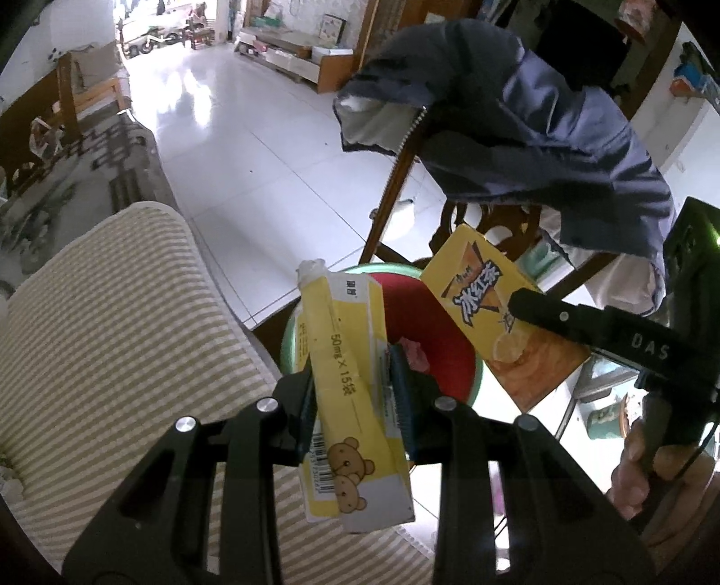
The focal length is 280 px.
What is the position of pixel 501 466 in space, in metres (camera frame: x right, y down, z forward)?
(0.043, 0.055, 0.061)

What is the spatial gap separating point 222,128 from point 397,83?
1722 millimetres

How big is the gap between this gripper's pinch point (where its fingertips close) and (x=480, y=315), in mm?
90

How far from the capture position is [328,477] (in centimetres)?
8.2

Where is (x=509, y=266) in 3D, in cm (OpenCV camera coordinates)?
(9.7, -1.0, 15.8)

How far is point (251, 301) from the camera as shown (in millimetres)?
992

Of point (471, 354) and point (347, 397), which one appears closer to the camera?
point (347, 397)

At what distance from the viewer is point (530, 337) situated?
0.14 metres

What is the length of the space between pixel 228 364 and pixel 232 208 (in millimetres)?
1196

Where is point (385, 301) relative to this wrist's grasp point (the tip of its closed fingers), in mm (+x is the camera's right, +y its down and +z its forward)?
(42, -5, 289)

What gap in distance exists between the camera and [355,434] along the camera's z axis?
0.08 m

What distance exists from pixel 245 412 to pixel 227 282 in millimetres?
1051

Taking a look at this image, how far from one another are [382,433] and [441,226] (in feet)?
1.50

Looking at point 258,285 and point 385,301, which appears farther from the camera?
point 258,285

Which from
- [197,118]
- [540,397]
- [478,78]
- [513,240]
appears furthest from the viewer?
[197,118]

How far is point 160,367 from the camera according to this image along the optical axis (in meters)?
0.17

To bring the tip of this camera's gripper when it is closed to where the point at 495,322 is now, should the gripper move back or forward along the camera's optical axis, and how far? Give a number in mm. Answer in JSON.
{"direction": "forward", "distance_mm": 29}

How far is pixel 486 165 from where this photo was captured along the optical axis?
32.6cm

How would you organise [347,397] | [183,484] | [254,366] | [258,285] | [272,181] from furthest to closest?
[272,181] → [258,285] → [254,366] → [347,397] → [183,484]

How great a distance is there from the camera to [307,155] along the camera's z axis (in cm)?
147.9

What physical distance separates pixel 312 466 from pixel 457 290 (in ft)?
0.47

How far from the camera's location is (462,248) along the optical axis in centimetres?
18.6

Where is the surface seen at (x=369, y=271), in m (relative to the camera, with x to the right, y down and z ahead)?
(0.014, -0.014, 0.355)

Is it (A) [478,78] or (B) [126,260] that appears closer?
(B) [126,260]

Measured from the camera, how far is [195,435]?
60mm

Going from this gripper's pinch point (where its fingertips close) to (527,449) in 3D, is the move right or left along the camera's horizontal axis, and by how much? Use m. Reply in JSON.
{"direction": "right", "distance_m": 0.045}

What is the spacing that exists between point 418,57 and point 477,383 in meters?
0.46
